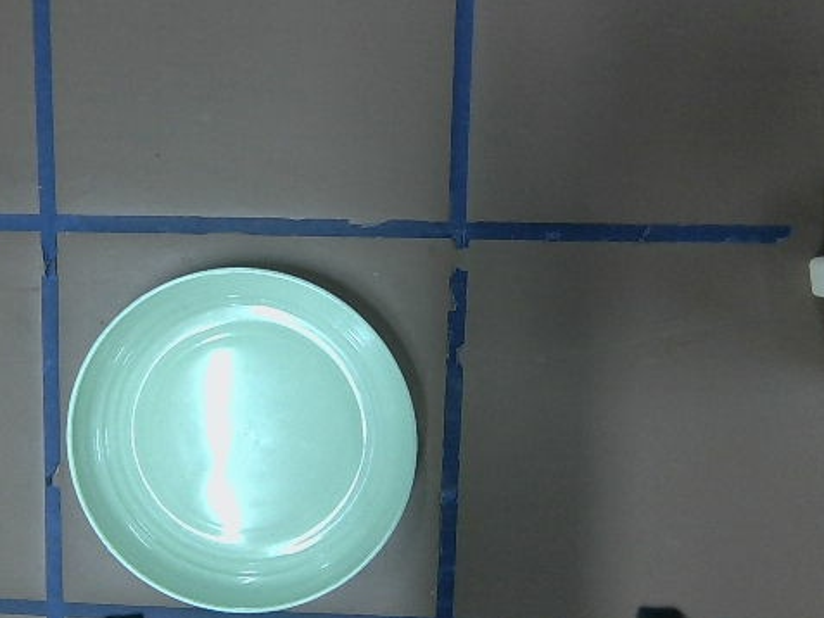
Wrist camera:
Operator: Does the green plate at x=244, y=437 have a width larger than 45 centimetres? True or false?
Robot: false
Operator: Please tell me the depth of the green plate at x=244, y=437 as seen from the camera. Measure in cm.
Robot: 48.6
